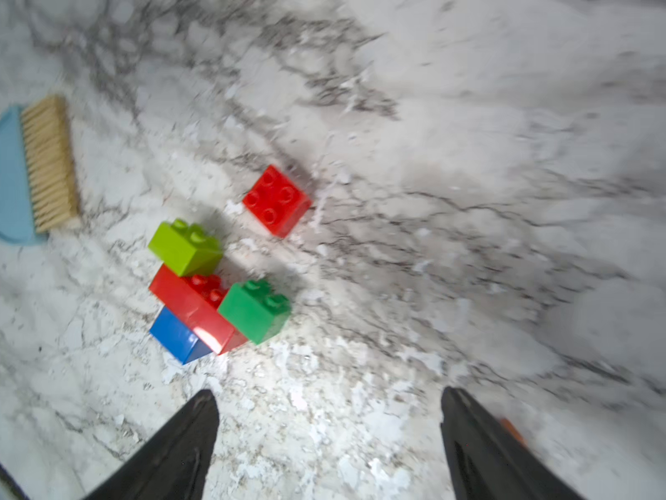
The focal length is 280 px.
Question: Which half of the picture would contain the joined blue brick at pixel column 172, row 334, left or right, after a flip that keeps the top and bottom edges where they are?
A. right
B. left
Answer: A. right

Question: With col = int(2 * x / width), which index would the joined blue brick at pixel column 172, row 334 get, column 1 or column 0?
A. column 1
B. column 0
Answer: B. column 0

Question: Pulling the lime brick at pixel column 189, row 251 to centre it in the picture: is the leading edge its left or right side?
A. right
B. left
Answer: A. right

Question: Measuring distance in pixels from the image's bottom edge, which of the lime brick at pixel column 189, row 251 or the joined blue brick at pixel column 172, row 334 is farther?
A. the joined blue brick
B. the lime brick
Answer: B. the lime brick

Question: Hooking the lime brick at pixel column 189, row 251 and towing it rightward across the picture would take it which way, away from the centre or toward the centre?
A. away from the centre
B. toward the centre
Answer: B. toward the centre

